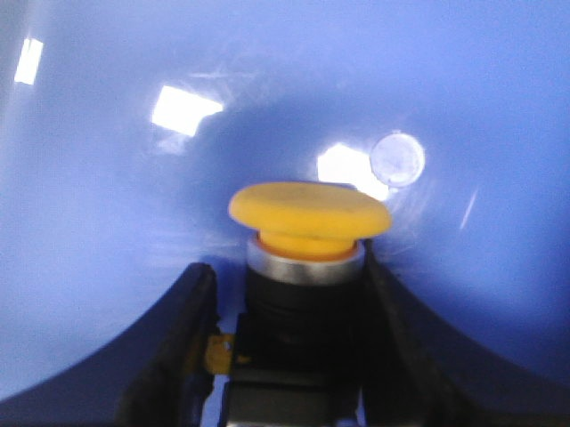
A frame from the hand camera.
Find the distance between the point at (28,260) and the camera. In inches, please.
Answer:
Approximately 4.9 inches.
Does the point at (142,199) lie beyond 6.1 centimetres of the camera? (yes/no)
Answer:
Yes.
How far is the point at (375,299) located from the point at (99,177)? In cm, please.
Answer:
Approximately 8.1 centimetres.
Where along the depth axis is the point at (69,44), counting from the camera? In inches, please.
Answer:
Approximately 4.7 inches.
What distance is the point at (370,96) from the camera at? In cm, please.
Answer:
Approximately 11.9 centimetres.
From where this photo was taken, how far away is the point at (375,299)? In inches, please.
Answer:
Approximately 3.7 inches.
